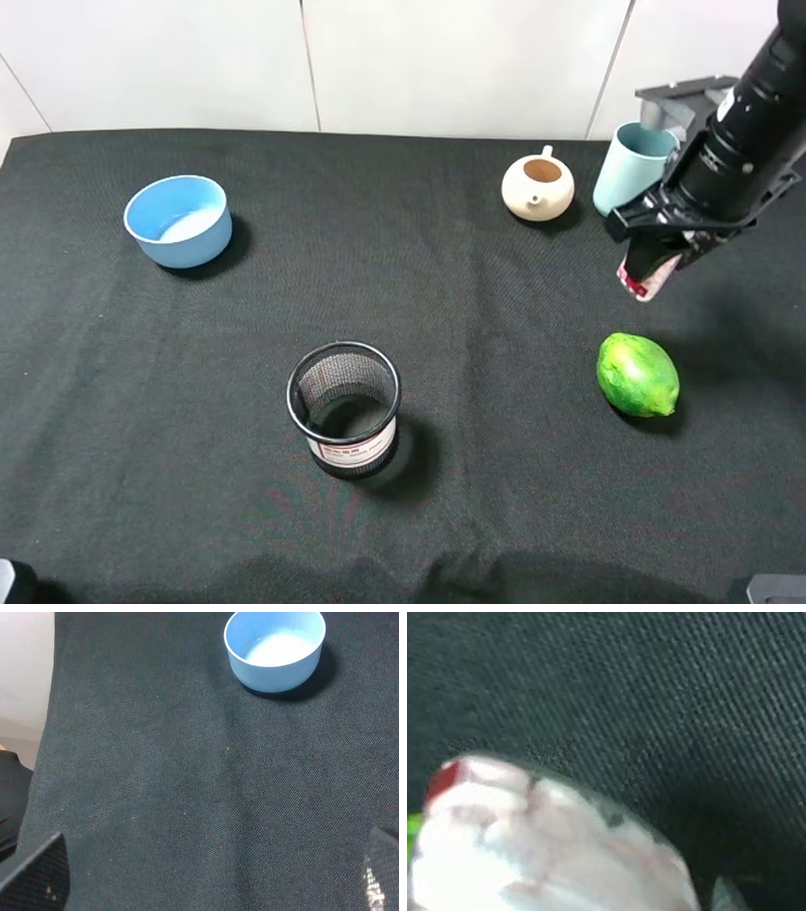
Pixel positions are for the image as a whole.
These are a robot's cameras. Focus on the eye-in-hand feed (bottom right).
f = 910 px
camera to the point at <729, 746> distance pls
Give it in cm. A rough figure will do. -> About 23 cm
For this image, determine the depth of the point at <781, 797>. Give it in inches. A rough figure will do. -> About 9 in
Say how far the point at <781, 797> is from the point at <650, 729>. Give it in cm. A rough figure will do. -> About 4 cm
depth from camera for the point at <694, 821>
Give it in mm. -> About 235 mm
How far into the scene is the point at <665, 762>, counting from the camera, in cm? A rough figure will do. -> About 23 cm
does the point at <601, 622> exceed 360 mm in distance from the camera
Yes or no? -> No
